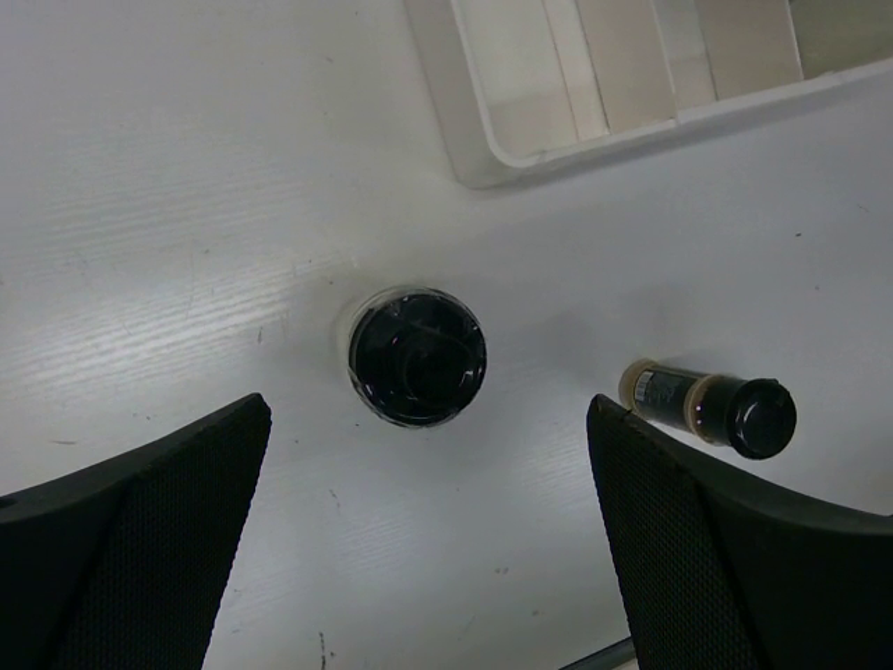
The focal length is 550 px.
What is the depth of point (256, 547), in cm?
31.5
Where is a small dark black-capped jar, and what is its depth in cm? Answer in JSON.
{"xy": [743, 415], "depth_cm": 26.7}
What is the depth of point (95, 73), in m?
0.279
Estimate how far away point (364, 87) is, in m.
0.313
